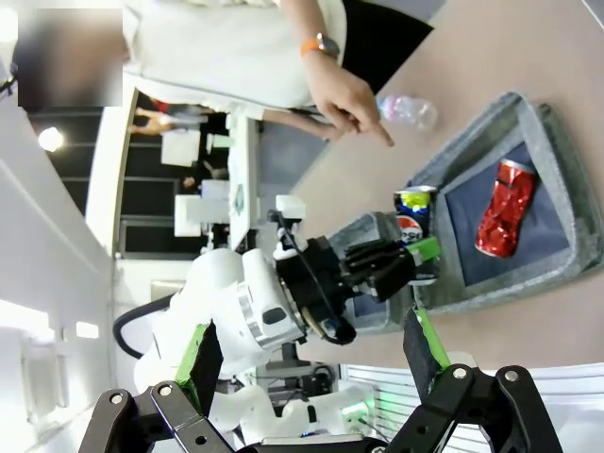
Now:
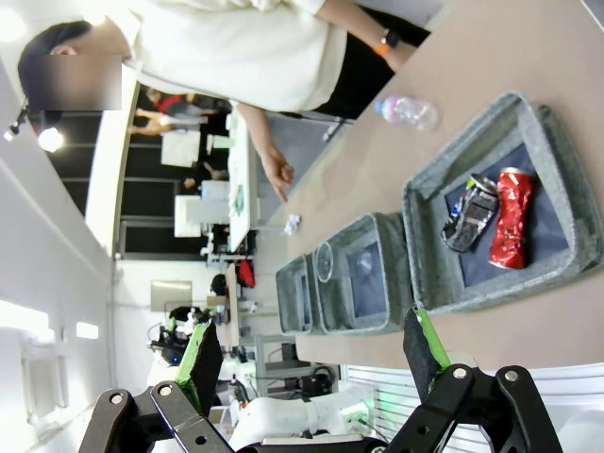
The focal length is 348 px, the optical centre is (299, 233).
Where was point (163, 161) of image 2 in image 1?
[163, 161]
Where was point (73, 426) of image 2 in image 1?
[73, 425]
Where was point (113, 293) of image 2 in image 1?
[113, 292]
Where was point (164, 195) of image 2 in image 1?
[164, 195]
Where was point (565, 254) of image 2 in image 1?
[566, 253]
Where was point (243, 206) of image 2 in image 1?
[243, 205]
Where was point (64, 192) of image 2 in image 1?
[64, 192]
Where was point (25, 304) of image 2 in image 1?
[25, 303]
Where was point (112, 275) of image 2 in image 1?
[112, 274]
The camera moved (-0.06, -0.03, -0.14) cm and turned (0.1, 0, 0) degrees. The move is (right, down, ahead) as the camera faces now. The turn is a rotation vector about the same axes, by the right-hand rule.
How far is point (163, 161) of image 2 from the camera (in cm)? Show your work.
Same point in image 1: (163, 161)
Lens distortion: too large to triangulate
Depth ≈ 662.7 cm
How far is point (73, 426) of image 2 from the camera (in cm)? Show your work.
Same point in image 1: (73, 425)
Lens distortion: too large to triangulate
Depth ≈ 256.7 cm
